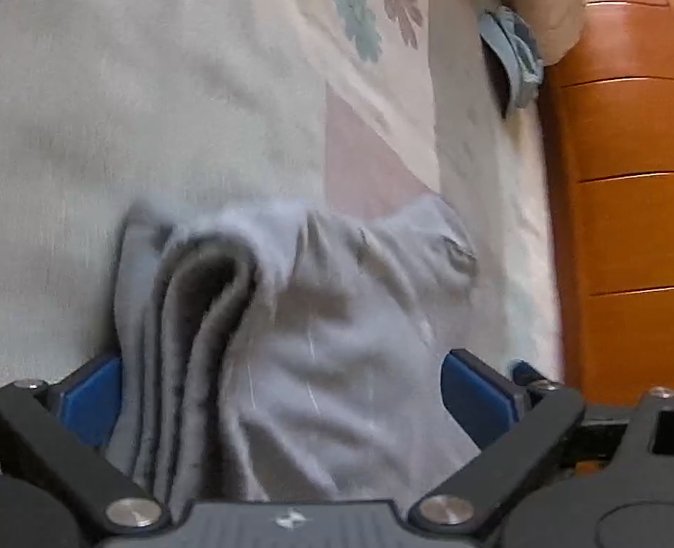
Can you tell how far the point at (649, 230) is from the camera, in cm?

100.4 centimeters or so.

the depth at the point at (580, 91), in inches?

Around 44.7 inches.

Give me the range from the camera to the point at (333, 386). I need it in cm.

Estimated at 21.7 centimeters.

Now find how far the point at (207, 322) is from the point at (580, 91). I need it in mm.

It's about 1262 millimeters.

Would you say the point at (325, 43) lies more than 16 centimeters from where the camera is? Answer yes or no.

Yes

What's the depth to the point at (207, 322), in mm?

It's roughly 132 millimeters from the lens.

